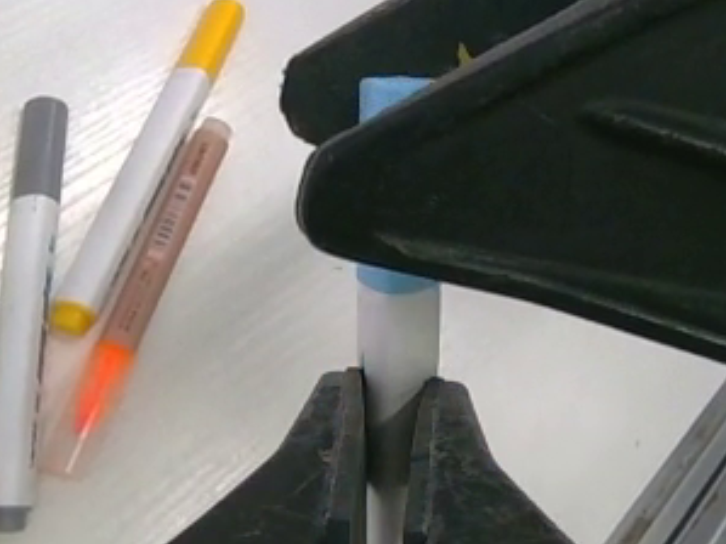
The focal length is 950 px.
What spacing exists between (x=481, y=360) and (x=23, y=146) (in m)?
0.170

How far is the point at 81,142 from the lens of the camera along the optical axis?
29.2cm

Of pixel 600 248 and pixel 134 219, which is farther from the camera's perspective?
pixel 134 219

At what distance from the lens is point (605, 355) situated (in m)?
0.376

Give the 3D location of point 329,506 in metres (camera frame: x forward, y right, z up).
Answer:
(0.093, -0.003, -0.023)

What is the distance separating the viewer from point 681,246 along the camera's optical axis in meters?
0.116

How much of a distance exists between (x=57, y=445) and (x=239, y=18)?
5.83 inches

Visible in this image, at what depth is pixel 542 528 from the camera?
0.281ft

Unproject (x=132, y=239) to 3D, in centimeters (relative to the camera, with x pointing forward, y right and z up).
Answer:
(28.7, -6.8, 1.0)

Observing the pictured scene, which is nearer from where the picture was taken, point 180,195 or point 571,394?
point 180,195

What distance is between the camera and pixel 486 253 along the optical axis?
0.375ft

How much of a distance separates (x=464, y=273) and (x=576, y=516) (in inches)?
10.43

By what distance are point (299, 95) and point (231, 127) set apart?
177 mm

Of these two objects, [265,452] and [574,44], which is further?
[265,452]

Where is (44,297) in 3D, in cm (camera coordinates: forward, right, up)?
(27.1, -8.8, -0.7)

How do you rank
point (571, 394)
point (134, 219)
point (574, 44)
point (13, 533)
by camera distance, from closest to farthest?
point (574, 44)
point (13, 533)
point (134, 219)
point (571, 394)

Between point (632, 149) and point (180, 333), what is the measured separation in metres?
0.206

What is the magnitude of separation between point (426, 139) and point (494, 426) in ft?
0.816

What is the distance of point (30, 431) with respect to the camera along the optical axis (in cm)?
26.2

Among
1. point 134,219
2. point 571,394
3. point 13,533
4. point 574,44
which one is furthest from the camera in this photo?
point 571,394

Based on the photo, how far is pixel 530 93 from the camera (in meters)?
0.107

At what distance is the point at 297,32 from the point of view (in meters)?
0.337

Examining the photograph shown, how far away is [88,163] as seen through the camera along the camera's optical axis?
29.1 centimetres
